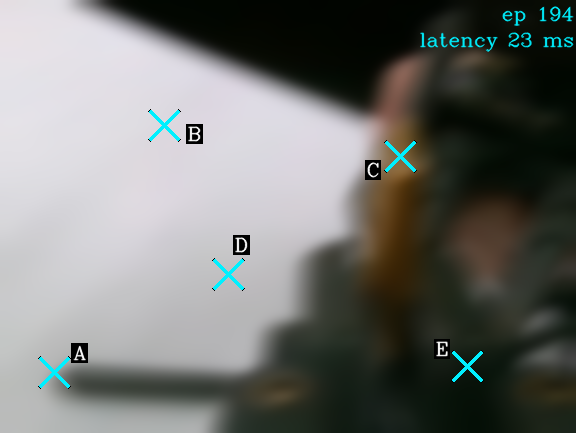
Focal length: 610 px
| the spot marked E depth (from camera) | 7.4 cm |
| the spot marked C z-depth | 8.1 cm |
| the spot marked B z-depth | 43.2 cm |
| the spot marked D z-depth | 33.6 cm |
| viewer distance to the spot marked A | 26.9 cm |
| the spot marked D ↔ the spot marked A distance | 10.4 cm |
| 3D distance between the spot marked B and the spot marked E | 38.2 cm |
